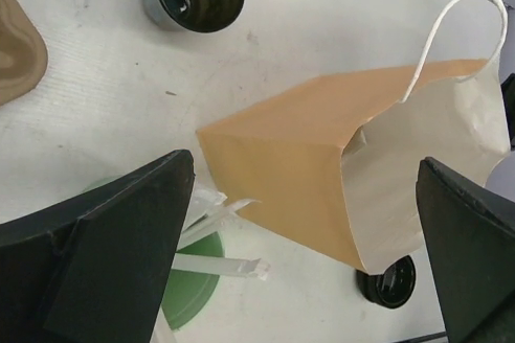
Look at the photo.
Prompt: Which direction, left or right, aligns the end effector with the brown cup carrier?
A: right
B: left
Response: B

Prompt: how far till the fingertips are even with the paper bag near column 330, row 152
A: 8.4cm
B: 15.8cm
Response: A

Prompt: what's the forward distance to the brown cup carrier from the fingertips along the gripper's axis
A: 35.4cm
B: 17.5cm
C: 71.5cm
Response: B

